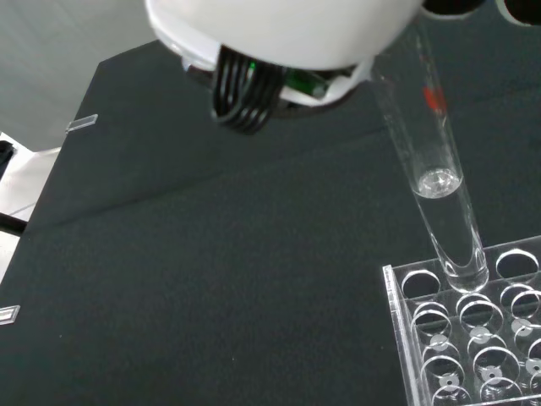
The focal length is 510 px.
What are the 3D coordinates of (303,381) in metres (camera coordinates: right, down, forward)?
(0.020, 0.115, 0.337)

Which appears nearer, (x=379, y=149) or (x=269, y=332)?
(x=269, y=332)

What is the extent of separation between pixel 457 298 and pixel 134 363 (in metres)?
0.241

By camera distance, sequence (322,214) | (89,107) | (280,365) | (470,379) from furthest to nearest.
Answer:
(89,107) > (322,214) > (280,365) > (470,379)

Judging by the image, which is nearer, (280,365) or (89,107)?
(280,365)

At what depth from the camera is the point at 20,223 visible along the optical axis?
59.3cm

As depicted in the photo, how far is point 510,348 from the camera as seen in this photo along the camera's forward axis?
0.300 metres

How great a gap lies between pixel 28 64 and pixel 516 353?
176.9 centimetres

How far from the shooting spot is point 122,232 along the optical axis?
19.82 inches

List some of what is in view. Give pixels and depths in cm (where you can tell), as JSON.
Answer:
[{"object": "rack", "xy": [465, 348], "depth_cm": 30.9}, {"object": "tube", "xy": [431, 168]}]

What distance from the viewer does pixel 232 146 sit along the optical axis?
525 millimetres

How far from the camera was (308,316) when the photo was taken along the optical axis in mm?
366

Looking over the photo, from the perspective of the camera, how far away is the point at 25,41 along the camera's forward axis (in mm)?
1630

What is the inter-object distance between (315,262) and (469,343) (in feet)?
0.411

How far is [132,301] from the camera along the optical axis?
440 millimetres

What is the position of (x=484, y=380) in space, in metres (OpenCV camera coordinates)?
(0.120, 0.100, 0.295)

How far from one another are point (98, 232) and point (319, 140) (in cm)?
23.7

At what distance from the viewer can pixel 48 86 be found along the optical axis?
176.4 cm
